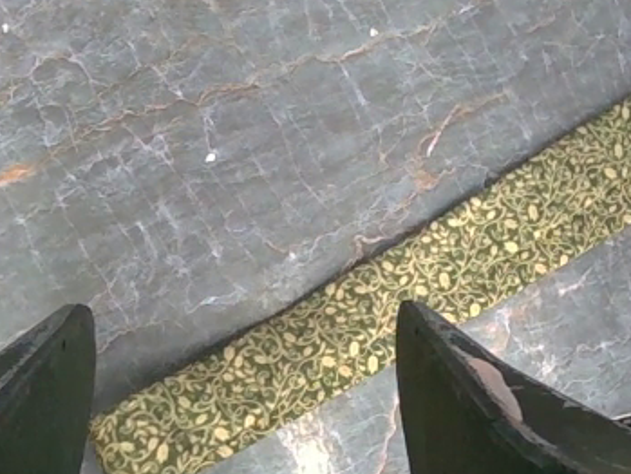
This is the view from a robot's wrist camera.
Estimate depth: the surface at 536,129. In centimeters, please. 41.3 centimeters
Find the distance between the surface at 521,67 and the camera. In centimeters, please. 41.5 centimeters
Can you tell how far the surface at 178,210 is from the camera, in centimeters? 34.7 centimeters
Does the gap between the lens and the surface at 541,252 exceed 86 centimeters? nope
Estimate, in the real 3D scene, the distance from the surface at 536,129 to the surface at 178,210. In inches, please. 7.6 inches
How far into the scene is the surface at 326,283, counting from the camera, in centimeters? 36.7 centimeters
